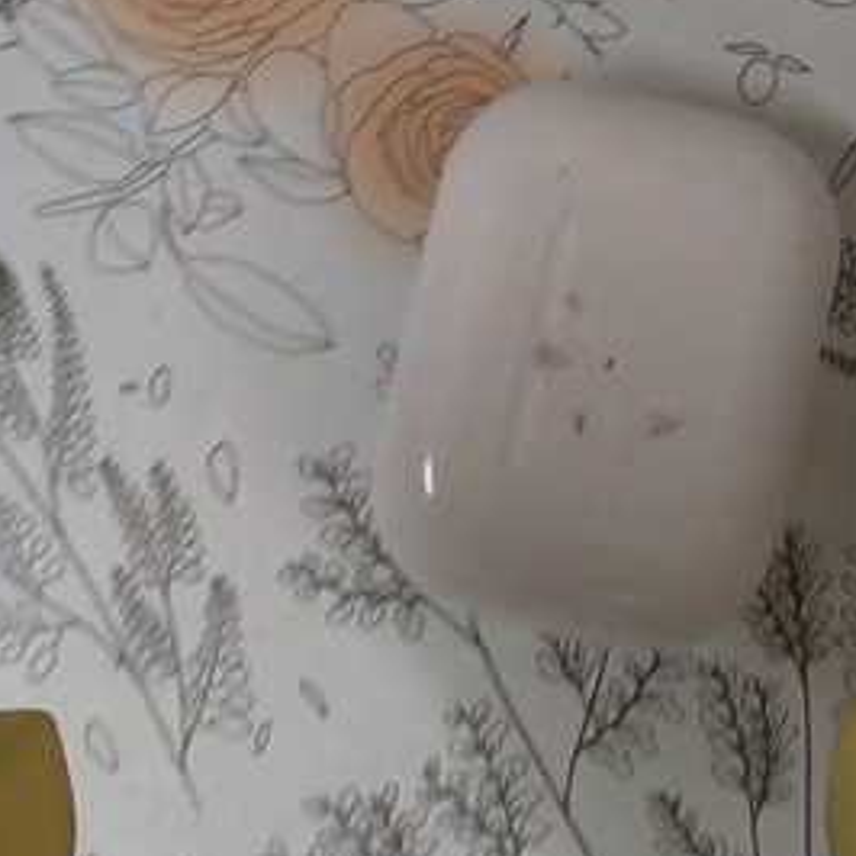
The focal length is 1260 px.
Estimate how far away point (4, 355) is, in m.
0.158
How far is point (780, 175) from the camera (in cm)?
13.4
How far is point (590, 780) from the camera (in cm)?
14.8
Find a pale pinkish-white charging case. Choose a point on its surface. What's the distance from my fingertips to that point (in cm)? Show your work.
Where the fingertips would meet: at (453, 764), depth ~ 9.3 cm
Pale pinkish-white charging case: at (596, 413), depth ~ 13.2 cm
Ahead = object depth - fingertip depth = 13.2 - 9.3 = 3.9 cm
Right of the fingertips ~ 1.5 cm
Down from the fingertips ~ -2.2 cm
Total distance = sqrt(ahead**2 + right**2 + down**2) = sqrt(3.9**2 + 1.5**2 + (-2.2)**2) = 4.7 cm
